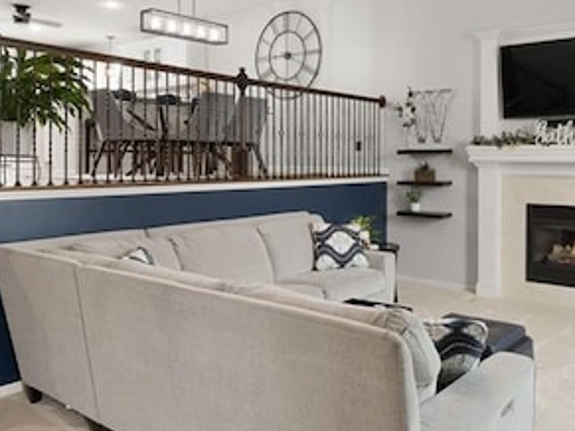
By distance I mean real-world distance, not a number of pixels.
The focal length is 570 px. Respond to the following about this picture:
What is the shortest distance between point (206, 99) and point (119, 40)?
6286mm

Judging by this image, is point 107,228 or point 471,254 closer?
point 107,228

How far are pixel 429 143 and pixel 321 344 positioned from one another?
5.08m

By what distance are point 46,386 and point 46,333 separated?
349 mm

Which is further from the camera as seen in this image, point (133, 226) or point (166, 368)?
point (133, 226)

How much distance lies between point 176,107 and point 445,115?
2961mm

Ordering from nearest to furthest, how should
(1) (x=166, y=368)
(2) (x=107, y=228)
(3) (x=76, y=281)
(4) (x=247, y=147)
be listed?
1. (1) (x=166, y=368)
2. (3) (x=76, y=281)
3. (2) (x=107, y=228)
4. (4) (x=247, y=147)

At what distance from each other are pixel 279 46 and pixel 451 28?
257cm

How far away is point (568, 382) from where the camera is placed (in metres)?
3.65

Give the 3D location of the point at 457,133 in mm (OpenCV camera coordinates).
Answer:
(1931, -935, 6261)

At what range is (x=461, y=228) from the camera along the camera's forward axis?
249 inches

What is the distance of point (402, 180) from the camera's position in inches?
265

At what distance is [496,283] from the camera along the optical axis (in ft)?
19.5

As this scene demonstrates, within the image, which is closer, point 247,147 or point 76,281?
point 76,281

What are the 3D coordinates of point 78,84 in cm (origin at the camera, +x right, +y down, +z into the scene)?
(-148, -96, 419)

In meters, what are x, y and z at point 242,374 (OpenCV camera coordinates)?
(-0.15, 0.56, 2.14)

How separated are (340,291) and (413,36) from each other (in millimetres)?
3595

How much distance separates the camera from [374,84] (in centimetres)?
694

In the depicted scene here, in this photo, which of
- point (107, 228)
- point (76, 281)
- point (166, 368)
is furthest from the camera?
point (107, 228)

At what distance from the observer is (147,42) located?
1067cm

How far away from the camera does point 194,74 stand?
4.67 m

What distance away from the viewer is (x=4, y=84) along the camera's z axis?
3.94 m

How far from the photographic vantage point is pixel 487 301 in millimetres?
5803
